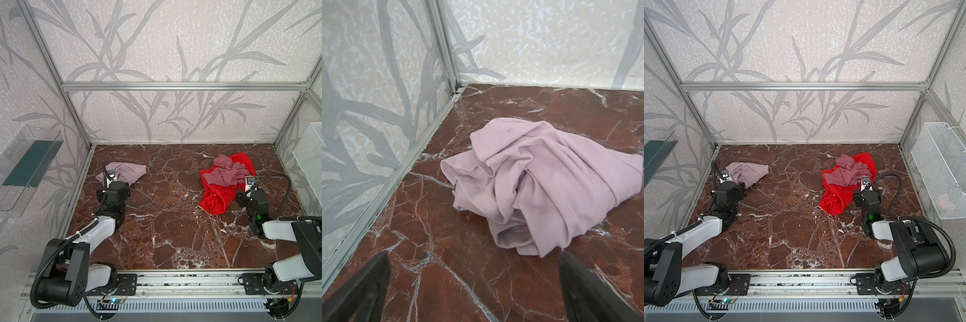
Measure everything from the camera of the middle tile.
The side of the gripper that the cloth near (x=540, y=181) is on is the right.
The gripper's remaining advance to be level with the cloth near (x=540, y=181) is 10.5 centimeters.
